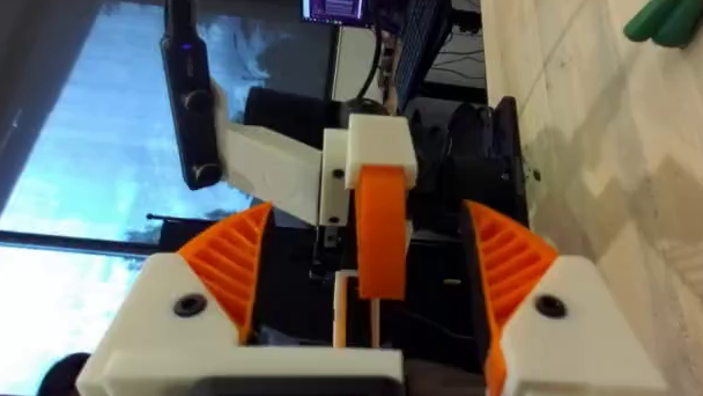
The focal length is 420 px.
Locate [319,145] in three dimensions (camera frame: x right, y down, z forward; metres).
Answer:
(-0.025, -0.042, 0.338)

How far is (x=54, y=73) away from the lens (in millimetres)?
2561

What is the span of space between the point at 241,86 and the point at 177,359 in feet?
9.048

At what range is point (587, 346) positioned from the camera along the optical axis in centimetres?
10.0

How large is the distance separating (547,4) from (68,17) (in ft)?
10.278

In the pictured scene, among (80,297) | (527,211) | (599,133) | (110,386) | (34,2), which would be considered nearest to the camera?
(110,386)

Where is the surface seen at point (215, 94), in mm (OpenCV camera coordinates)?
(-97, -74, 303)

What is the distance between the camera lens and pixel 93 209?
2.395m

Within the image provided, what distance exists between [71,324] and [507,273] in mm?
2689

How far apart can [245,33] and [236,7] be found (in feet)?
0.660

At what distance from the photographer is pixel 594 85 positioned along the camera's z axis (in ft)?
1.020

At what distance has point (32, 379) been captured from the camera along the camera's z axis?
7.163ft

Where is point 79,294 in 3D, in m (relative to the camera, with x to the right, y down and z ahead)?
(-1.451, 0.514, 2.291)

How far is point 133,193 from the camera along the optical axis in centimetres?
243.4

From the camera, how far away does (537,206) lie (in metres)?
0.383

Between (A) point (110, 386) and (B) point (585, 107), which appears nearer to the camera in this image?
(A) point (110, 386)

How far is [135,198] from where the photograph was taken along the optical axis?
2.430m

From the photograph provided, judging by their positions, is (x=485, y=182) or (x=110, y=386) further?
(x=485, y=182)

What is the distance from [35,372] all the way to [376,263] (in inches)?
106.83

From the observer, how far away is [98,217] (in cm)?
238.8

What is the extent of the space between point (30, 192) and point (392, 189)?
9.349ft

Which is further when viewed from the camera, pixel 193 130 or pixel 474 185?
pixel 474 185

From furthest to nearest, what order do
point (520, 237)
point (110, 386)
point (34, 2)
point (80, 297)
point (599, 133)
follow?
point (34, 2) > point (80, 297) > point (599, 133) > point (520, 237) > point (110, 386)
